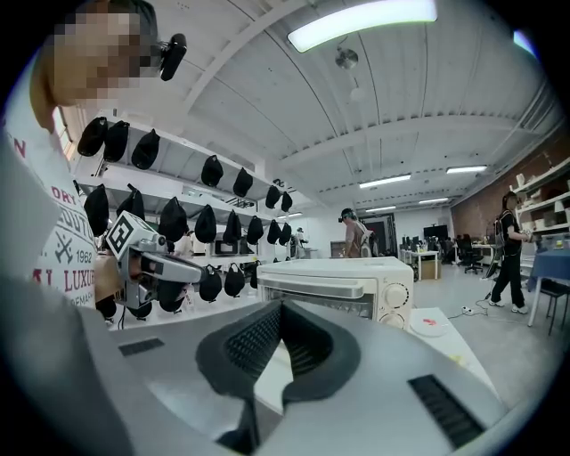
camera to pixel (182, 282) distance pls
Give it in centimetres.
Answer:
Approximately 19.1 cm.
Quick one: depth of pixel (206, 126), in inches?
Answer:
Approximately 52.2 in.
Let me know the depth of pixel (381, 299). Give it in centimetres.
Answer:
Approximately 22.2 cm.
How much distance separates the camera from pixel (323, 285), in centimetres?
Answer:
Approximately 26.1 cm.
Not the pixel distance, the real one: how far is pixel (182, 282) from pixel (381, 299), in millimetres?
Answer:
Approximately 380 mm.
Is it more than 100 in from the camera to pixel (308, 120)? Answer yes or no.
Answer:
No.
